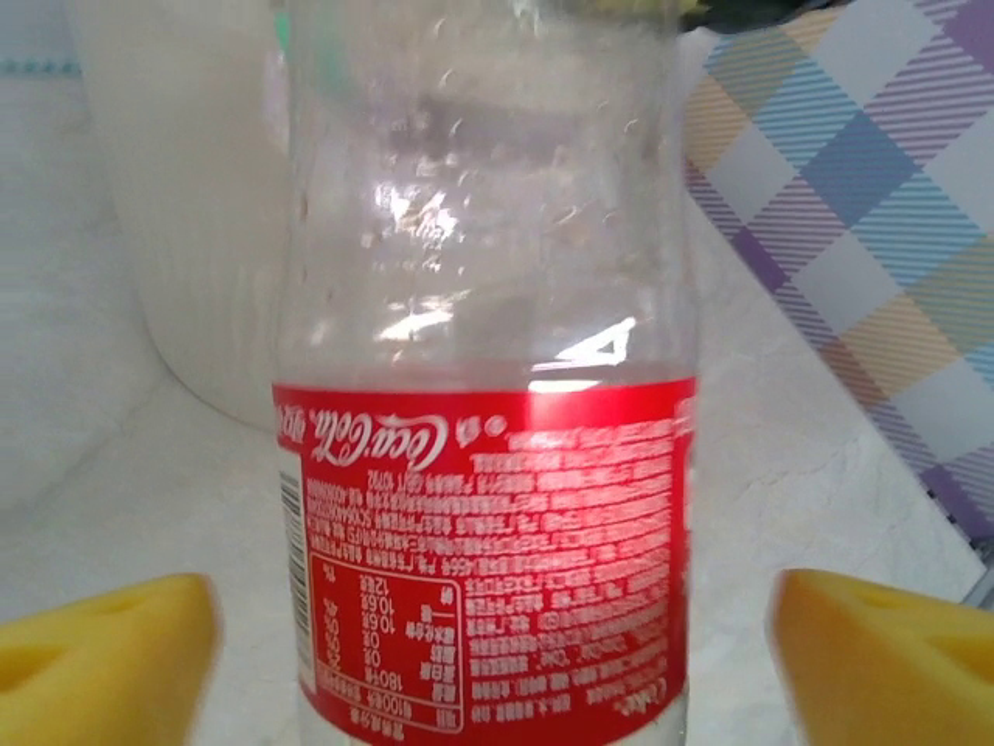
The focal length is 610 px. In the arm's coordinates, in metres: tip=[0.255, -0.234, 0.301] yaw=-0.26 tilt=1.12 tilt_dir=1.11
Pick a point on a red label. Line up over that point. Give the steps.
Red label: pixel (483, 515)
Where the gripper would land: (493, 605)
Offset right in the picture ≈ -0.011 m
Offset up in the picture ≈ 0.002 m
Picture right, in the arm's axes = (cos(yaw), sin(yaw)) = (cos(-0.26), sin(-0.26)) = (0.966, -0.257)
Picture up, in the arm's axes = (-sin(yaw), cos(yaw)) = (0.257, 0.966)
Move = offset right · picture right + offset up · picture up = -0.011 · (0.966, -0.257) + 0.002 · (0.257, 0.966) = (-0.010, 0.005) m
Goal = tip + move = (0.255, -0.234) + (-0.010, 0.005) = (0.245, -0.229) m
Length of the move = √((-0.010)² + 0.005²) = 0.011 m
Already lined up (within 0.02 m)? 0.011 < 0.02, so yes
